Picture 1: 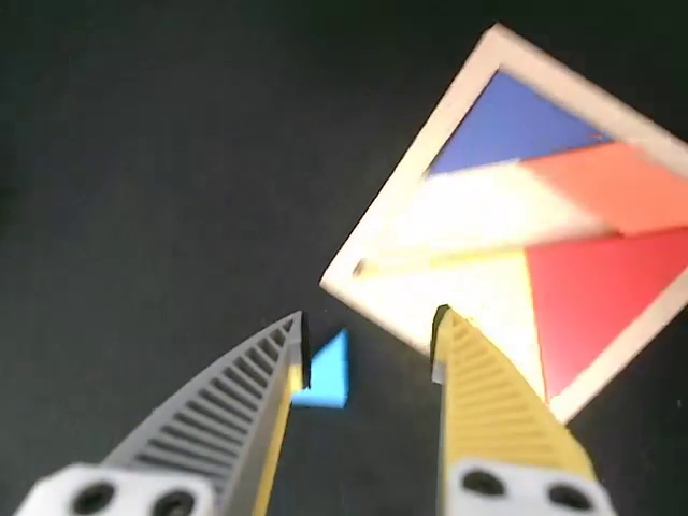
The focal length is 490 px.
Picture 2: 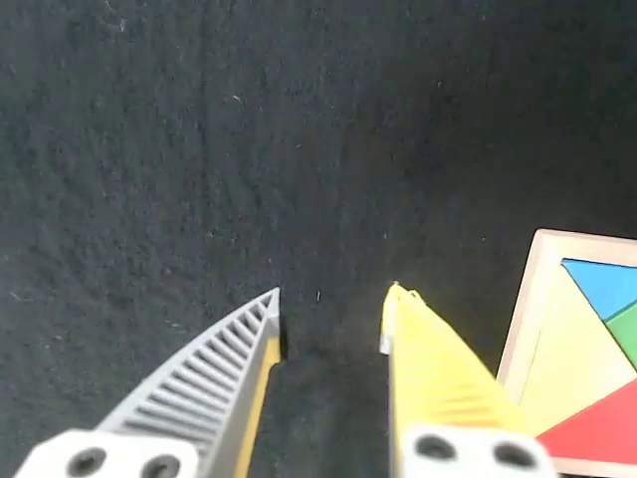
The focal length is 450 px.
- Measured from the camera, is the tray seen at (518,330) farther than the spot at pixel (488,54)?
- yes
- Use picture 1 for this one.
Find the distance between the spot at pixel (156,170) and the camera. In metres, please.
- 0.219 m
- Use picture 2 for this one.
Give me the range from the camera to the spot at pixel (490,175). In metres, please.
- 0.184 m
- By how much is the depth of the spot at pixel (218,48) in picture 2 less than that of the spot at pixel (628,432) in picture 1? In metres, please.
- 0.032 m
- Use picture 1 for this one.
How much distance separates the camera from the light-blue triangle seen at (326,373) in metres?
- 0.220 m
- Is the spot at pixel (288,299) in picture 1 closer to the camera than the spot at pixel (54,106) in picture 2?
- no
